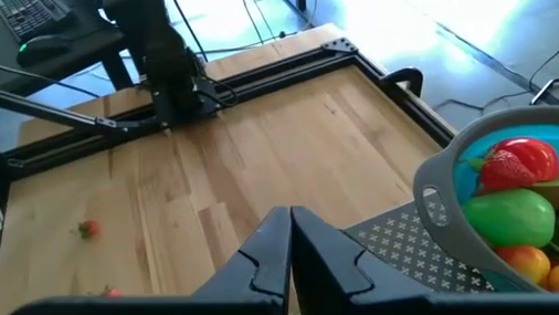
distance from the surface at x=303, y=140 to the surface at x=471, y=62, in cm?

Around 194.9 cm

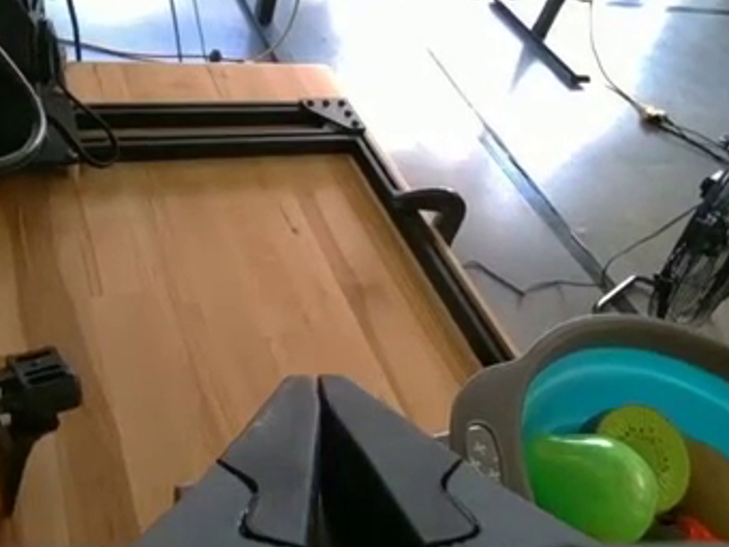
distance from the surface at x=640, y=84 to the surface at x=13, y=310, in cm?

Around 342.2 cm

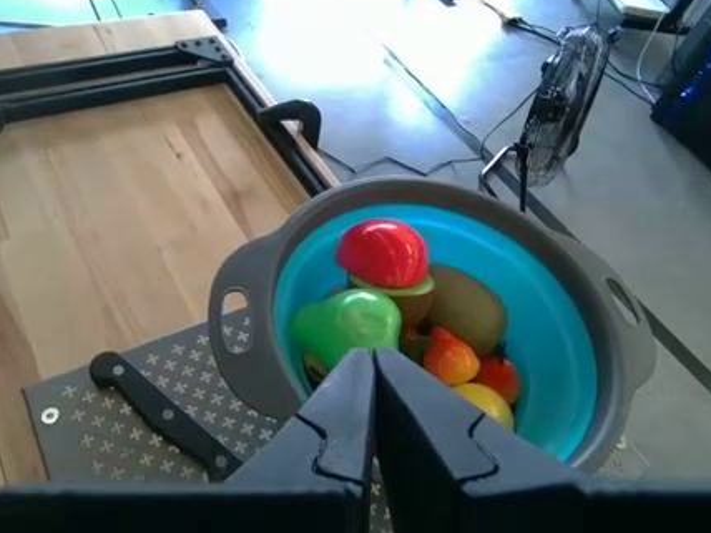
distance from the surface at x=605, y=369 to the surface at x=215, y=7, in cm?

Around 266.1 cm

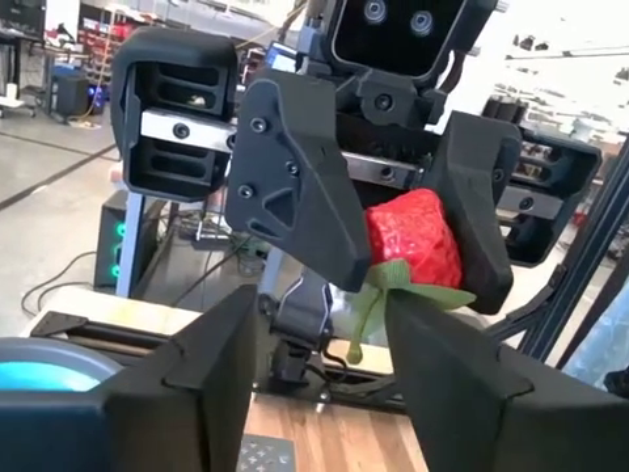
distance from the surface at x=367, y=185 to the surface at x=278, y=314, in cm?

Around 45.7 cm

